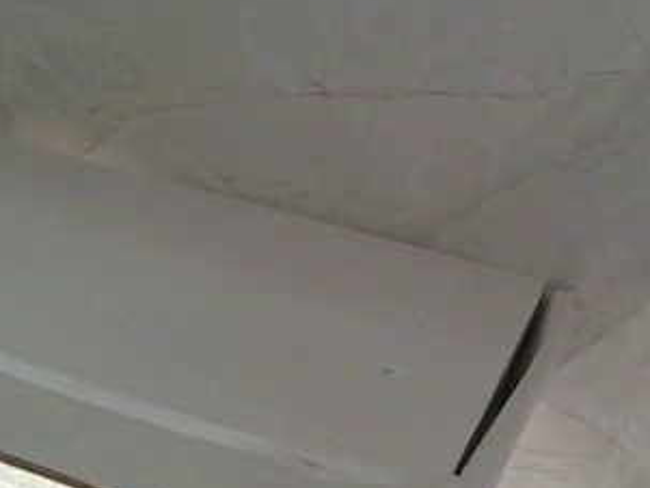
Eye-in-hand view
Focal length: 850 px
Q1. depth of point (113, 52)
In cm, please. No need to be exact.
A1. Looks like 26 cm.

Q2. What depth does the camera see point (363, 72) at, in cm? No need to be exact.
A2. Depth: 23 cm.

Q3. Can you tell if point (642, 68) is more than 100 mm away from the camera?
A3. Yep.

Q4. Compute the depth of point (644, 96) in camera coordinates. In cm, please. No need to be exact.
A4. The camera is 20 cm from point (644, 96).

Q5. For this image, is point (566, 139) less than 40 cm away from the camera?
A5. Yep.

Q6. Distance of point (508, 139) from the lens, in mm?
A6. Looks like 218 mm.

